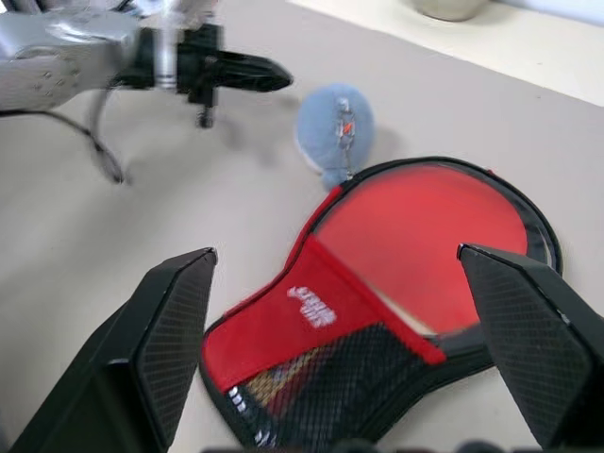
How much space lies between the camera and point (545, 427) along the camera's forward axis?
0.07m

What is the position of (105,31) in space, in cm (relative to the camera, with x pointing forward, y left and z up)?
(28.5, 14.9, 15.1)

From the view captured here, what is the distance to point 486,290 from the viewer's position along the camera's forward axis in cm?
9.1

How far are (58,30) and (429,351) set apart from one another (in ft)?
1.12

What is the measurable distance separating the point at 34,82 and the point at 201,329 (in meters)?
0.27

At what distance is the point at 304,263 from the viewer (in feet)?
0.94

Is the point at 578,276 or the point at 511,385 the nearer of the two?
the point at 511,385

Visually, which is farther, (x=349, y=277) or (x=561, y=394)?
(x=349, y=277)

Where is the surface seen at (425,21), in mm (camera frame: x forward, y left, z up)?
(551, -192, 307)

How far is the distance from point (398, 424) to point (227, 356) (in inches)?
4.56

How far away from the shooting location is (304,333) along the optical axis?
0.25 m

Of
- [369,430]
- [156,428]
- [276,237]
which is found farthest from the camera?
[276,237]

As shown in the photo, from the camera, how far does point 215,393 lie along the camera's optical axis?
0.780 ft

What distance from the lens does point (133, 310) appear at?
0.222 ft

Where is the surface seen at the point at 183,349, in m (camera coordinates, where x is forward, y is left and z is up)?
(0.078, 0.024, -0.026)

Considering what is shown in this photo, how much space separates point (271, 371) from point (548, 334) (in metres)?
0.20

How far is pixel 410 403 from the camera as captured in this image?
0.740 feet

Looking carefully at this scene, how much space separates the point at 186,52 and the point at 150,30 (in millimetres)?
33

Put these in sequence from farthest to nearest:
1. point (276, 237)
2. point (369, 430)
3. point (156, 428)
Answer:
point (276, 237) → point (369, 430) → point (156, 428)

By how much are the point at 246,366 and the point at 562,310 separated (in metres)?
0.21

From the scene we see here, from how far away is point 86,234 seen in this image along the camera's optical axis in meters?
0.33

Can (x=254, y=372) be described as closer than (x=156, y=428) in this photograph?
No

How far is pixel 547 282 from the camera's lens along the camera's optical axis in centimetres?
7.3
